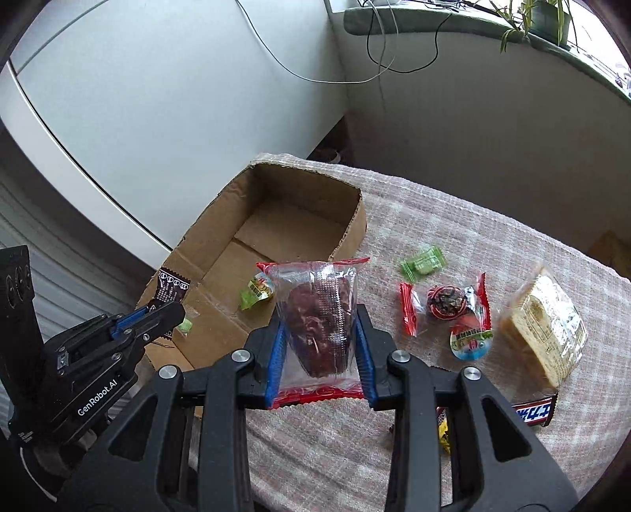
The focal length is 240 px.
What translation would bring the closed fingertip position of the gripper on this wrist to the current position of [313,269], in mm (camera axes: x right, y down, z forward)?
(-3, -28, -23)

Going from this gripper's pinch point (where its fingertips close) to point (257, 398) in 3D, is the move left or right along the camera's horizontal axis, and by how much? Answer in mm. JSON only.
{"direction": "left", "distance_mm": 20}

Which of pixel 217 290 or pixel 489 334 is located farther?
pixel 217 290

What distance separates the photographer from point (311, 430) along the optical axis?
17.8 centimetres

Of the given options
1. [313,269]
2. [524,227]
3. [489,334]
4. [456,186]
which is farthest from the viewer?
[456,186]

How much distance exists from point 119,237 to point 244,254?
18.5 cm

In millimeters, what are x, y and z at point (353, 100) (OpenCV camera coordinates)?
(107, -434, 610)

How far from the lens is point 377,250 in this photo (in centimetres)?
26.0

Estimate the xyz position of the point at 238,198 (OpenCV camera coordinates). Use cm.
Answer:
(-10.3, -6.7, 30.4)

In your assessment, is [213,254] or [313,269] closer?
[313,269]

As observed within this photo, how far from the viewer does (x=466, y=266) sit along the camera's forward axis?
0.223 metres

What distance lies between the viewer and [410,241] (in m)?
0.254

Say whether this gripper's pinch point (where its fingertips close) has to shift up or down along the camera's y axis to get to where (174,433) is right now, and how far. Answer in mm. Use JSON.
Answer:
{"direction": "down", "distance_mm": 16}

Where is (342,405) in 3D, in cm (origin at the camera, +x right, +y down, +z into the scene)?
(2.3, 14.1, 18.7)

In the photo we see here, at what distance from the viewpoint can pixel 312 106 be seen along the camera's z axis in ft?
1.675

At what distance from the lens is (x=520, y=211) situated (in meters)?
0.552

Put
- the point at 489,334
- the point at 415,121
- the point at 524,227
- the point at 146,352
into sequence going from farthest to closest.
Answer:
the point at 415,121, the point at 524,227, the point at 146,352, the point at 489,334

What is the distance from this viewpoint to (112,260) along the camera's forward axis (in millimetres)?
347

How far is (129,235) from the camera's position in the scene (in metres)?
0.265

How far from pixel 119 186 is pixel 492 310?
1.518 ft

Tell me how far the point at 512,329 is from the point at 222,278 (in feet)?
1.064

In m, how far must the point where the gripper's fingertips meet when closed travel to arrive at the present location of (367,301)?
0.117

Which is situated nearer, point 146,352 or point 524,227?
point 146,352

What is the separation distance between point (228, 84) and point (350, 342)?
1.340ft

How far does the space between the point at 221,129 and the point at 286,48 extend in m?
0.233

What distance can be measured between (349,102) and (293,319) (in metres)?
0.713

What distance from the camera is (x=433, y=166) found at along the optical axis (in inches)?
25.02
